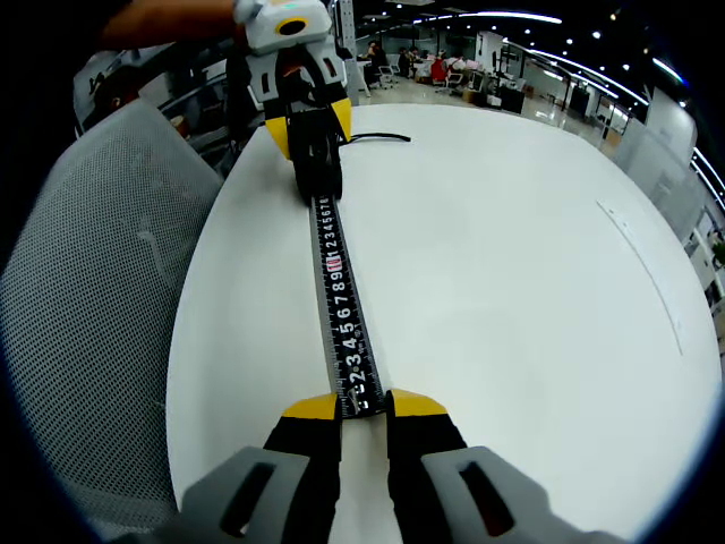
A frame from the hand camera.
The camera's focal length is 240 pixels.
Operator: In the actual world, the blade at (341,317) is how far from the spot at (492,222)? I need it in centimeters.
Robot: 17.2 cm
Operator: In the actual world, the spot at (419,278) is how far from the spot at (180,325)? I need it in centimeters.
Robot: 20.2 cm
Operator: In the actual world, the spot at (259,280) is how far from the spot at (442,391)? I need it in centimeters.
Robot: 15.5 cm
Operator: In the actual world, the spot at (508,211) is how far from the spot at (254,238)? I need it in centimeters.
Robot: 26.1 cm
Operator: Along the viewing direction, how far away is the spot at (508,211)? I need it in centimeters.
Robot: 21.8 cm
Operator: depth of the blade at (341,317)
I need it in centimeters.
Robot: 14.4 cm
